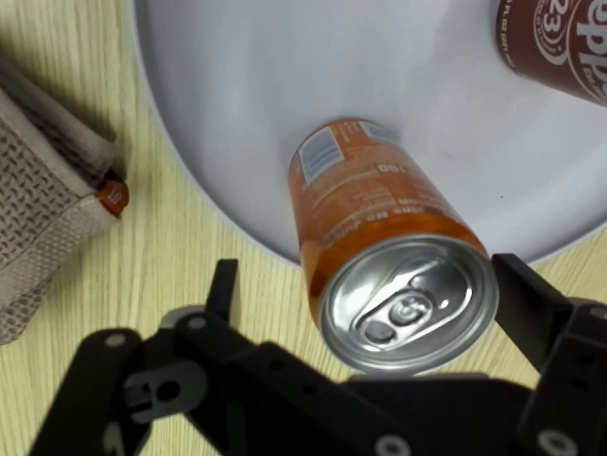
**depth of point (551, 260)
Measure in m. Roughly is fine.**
0.27 m

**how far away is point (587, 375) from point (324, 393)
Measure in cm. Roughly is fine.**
5 cm

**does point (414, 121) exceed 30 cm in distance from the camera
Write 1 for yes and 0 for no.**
0

